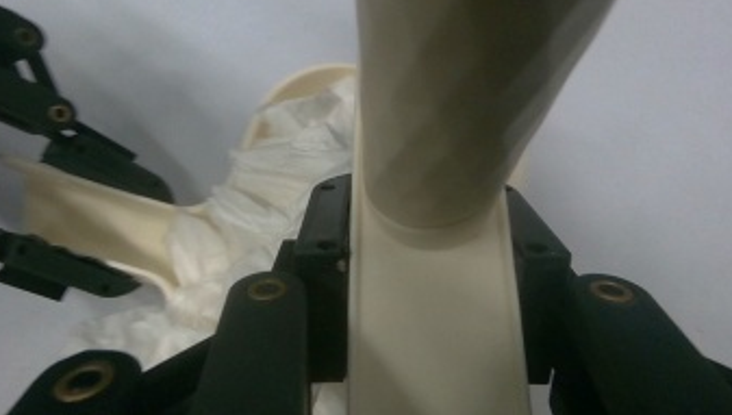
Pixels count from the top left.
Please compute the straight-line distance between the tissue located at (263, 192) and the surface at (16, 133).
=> 5.3 inches
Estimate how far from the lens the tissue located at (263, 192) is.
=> 6.2 inches
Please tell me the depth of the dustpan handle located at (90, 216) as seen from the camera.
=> 6.6 inches
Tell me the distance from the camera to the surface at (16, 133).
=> 8.2 inches
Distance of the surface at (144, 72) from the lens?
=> 8.6 inches
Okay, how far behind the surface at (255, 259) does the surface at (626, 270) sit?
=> 1.0 inches
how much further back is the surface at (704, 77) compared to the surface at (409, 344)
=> 5.0 inches
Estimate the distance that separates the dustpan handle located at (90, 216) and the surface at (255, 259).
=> 2.7 inches
